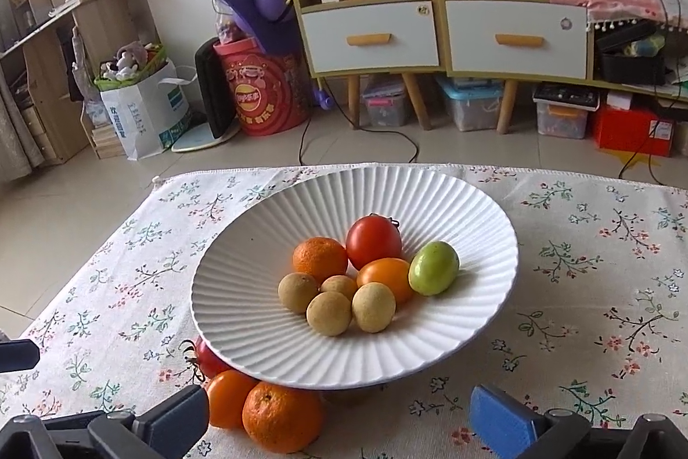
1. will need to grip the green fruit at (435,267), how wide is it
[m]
It's about 0.033 m across.
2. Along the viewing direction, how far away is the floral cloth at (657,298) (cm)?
24.1 cm from the camera.
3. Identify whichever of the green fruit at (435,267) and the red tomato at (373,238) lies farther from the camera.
That's the red tomato.
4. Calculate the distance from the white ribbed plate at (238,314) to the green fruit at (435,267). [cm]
Estimated: 12.2 cm.
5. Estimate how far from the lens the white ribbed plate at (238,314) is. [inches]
Roughly 10.3 in.
